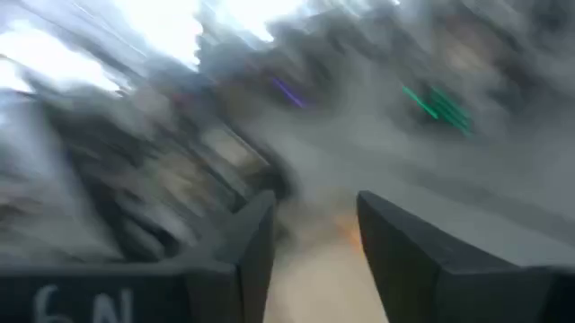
As far as I can tell, the surface at (214, 276) is 0.046 m from the camera.
distance from the surface at (286, 300) to the surface at (285, 282) is roughly 0.044 m
The surface at (383, 66) sits 1.028 m from the camera.
The distance between the camera and the surface at (447, 109) comes out to 0.942 m.
Measured from the camera, the surface at (285, 282) sits behind the surface at (399, 235) by 0.537 m.
The additional distance from the camera to the surface at (286, 300), beyond the surface at (396, 209), is 0.484 m.
